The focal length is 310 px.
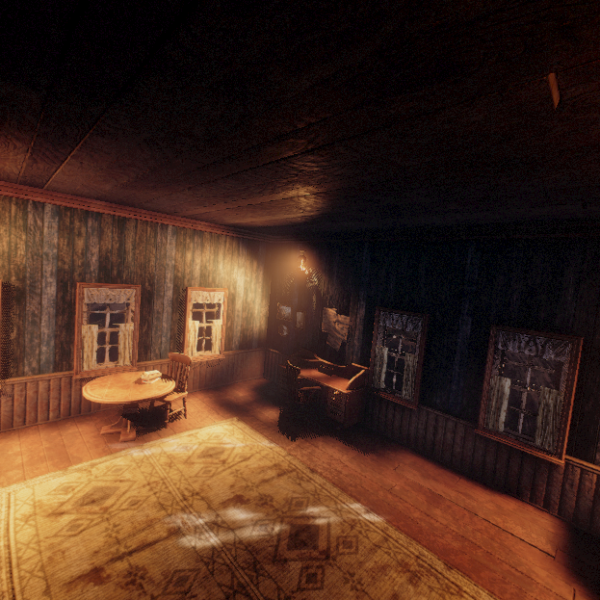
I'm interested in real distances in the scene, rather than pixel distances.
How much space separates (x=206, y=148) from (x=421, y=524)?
15.9ft

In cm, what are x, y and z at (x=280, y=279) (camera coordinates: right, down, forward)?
(-52, -55, 827)

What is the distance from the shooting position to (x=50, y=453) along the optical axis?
4.55 m

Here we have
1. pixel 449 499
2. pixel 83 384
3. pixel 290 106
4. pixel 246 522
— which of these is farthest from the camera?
pixel 83 384

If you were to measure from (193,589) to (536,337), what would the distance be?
5012mm

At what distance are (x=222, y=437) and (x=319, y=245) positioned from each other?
455 centimetres

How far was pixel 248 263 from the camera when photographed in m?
7.96

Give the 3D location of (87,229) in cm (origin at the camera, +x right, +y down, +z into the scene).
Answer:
(-379, -125, 545)

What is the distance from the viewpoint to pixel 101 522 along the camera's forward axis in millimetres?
3386

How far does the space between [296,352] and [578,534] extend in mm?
5291

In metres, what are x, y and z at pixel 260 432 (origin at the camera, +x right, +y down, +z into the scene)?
(-0.73, 2.45, 5.69)

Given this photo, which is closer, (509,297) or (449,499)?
(449,499)

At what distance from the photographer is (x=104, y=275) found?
18.8ft

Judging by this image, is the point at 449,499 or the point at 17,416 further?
the point at 17,416

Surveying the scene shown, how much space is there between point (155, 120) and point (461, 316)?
195 inches

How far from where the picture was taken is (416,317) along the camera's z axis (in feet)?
18.3

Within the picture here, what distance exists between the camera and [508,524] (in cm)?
397

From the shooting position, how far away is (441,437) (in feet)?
17.3

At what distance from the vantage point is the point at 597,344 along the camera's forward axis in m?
3.96

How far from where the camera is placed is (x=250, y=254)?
7973mm

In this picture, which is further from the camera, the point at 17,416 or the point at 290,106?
the point at 17,416

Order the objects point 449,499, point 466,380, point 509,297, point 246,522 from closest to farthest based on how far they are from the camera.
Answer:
point 246,522, point 449,499, point 509,297, point 466,380

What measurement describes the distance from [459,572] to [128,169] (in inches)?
220
